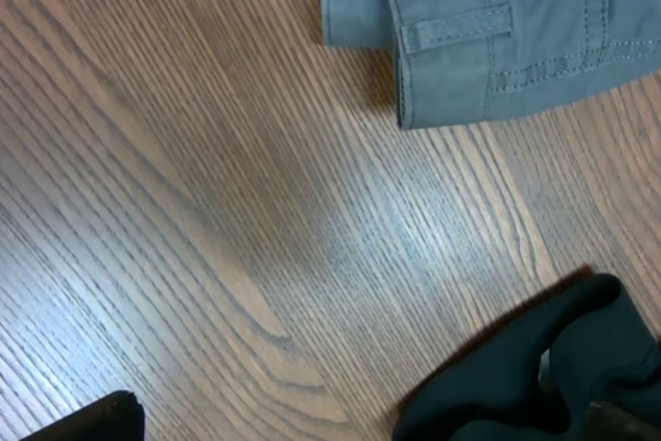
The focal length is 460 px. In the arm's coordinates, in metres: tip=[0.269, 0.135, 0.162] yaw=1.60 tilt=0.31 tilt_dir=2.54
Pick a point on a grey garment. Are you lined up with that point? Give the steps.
Grey garment: pixel (500, 58)
Where the gripper would land: (306, 253)
Offset right in the picture ≈ 0.078 m
Offset up in the picture ≈ 0.094 m
Picture right, in the arm's axes = (cos(yaw), sin(yaw)) = (cos(1.60), sin(1.60)) = (-0.029, 1.000)
Picture up, in the arm's axes = (-sin(yaw), cos(yaw)) = (-1.000, -0.029)
Move = offset right × picture right + offset up × picture up = 0.078 × (-0.029, 1.000) + 0.094 × (-1.000, -0.029) = (-0.096, 0.075) m
Goal = tip + move = (0.269, 0.135) + (-0.096, 0.075) = (0.173, 0.210) m
Length of the move = √((-0.096)² + 0.075²) = 0.122 m
Lined up (within 0.02 m)? 0.122 ≥ 0.02, so no
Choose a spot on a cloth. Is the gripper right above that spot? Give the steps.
Cloth: pixel (485, 433)
Where the gripper would land: (306, 253)
Offset right in the picture ≈ 0.106 m
Offset up in the picture ≈ -0.112 m
Picture right, in the arm's axes = (cos(yaw), sin(yaw)) = (cos(1.60), sin(1.60)) = (-0.029, 1.000)
Picture up, in the arm's axes = (-sin(yaw), cos(yaw)) = (-1.000, -0.029)
Move = offset right × picture right + offset up × picture up = 0.106 × (-0.029, 1.000) + (-0.112) × (-1.000, -0.029) = (0.109, 0.109) m
Goal = tip + move = (0.269, 0.135) + (0.109, 0.109) = (0.378, 0.244) m
Length of the move = √(0.109² + 0.109²) = 0.154 m
Lined up (within 0.02 m)? 0.154 ≥ 0.02, so no
